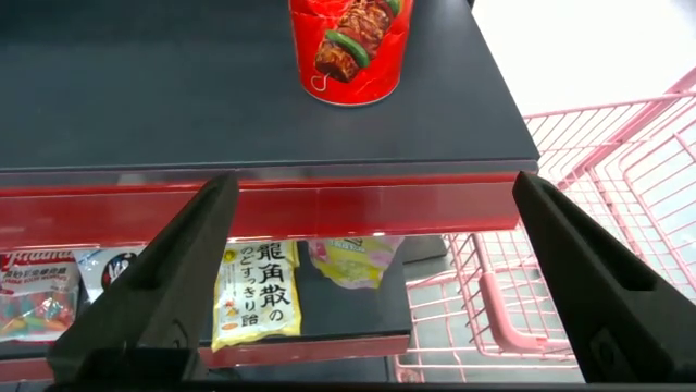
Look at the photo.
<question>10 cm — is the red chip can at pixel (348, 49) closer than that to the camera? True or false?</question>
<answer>false</answer>
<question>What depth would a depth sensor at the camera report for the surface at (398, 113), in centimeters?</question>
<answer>22 cm</answer>
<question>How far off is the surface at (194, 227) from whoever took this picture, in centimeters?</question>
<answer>9 cm</answer>
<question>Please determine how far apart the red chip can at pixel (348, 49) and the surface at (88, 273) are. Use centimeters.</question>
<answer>53 cm</answer>
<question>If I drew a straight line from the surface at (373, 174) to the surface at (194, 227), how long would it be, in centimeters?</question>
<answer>13 cm</answer>
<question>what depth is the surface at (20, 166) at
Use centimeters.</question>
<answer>19 cm</answer>
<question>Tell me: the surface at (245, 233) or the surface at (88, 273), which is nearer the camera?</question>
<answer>the surface at (245, 233)</answer>
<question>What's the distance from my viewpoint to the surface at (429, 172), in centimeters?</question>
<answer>21 cm</answer>
